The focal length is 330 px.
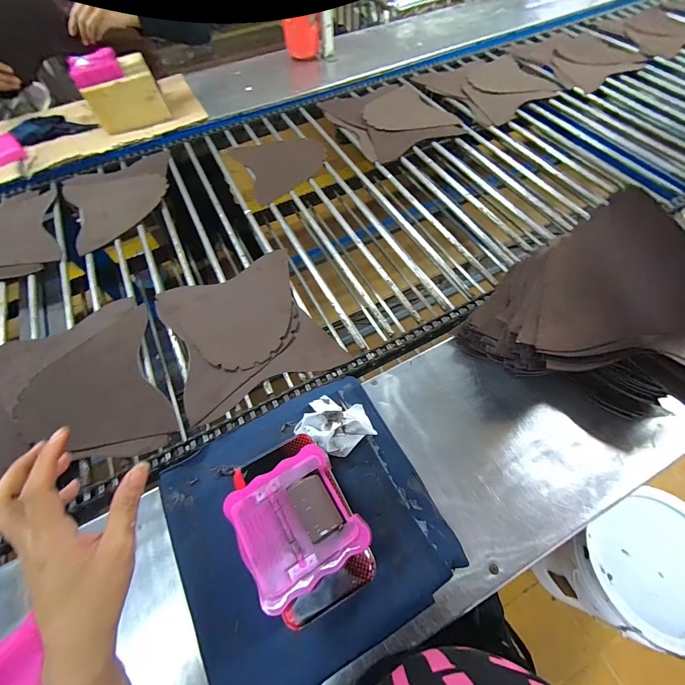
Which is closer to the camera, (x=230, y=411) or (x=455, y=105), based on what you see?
(x=230, y=411)

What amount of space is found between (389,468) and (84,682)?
0.331m

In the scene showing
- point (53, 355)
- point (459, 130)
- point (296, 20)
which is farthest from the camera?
point (296, 20)

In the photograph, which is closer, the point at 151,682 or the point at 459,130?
the point at 151,682

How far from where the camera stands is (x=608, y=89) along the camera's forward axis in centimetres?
94.0

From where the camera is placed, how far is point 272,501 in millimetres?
310

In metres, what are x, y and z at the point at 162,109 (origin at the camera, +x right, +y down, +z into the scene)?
(-0.478, -0.619, 0.869)

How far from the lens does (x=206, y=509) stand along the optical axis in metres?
0.420

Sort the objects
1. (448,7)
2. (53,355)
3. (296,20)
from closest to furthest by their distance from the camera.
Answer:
(53,355) < (296,20) < (448,7)

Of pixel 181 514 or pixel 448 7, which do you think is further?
pixel 448 7

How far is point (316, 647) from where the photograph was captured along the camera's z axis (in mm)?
352

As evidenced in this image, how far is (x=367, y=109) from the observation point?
0.911m

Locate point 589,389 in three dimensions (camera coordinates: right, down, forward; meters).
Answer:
(0.360, 0.068, 0.477)

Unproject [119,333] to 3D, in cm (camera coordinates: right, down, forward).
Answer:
(-39.8, -1.6, 58.5)

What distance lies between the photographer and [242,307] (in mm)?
628

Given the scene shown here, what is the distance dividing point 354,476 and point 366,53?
52.34 inches

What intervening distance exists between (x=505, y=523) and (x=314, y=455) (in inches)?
10.65

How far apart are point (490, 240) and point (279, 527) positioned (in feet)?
2.103

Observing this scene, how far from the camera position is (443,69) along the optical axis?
1.038m

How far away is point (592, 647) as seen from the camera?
89.3 cm

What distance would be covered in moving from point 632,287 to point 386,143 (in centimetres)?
66.2

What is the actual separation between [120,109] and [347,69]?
695 millimetres

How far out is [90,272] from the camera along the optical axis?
0.669 m
